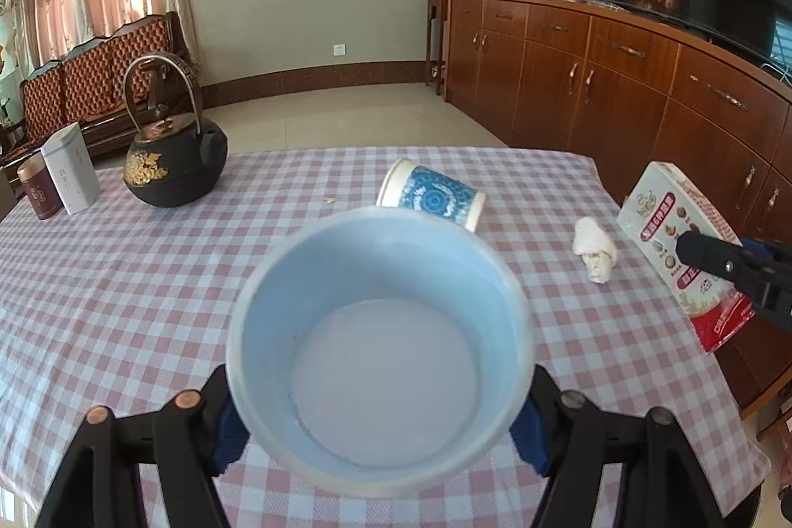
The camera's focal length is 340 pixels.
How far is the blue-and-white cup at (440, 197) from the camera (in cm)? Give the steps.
Physical size ≈ 8.7 cm
Edges: (384, 179), (482, 211)
Apparent size = sqrt((482 - 384)^2 + (211 - 179)^2) = 103 px
Depth = focal length * physical size / apparent size = 340 * 8.7 / 103 = 28.7 cm
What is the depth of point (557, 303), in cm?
25.0
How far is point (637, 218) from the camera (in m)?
0.160
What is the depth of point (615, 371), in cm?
19.4
